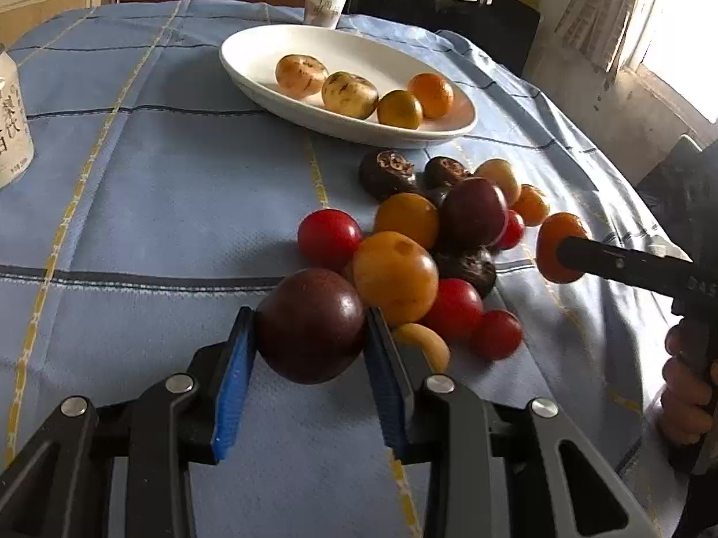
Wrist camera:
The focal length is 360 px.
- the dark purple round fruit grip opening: 39 millimeters
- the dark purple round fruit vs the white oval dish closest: The dark purple round fruit
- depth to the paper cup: 465 millimeters
